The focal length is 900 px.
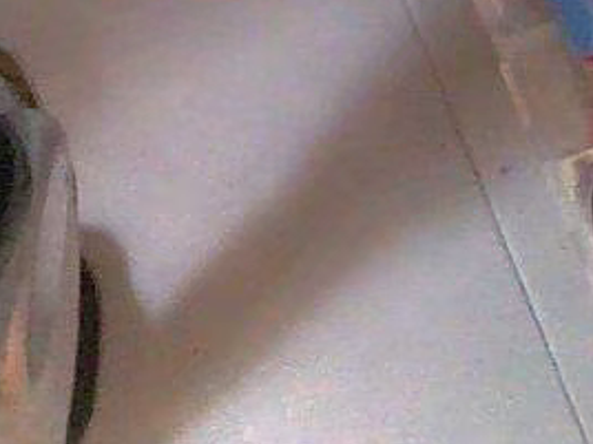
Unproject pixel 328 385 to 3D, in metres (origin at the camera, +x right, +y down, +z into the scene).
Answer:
(0.019, 0.101, 0.588)

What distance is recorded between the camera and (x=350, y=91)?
22.91 inches

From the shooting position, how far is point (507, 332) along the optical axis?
599 mm

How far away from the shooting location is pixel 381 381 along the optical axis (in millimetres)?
592

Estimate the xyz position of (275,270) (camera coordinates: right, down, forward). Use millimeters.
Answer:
(-14, 30, 582)

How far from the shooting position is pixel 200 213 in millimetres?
577

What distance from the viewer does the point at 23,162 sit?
10.8cm

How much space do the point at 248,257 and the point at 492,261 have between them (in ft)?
0.515

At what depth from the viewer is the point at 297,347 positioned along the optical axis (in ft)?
1.920

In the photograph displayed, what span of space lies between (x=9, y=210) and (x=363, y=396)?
19.96 inches

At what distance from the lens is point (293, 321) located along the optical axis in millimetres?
585

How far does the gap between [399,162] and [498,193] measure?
0.067 m

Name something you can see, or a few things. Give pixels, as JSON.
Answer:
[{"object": "clear door bin", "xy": [532, 1]}]

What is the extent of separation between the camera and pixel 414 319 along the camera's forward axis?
59.3 cm

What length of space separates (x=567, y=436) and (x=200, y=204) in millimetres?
276
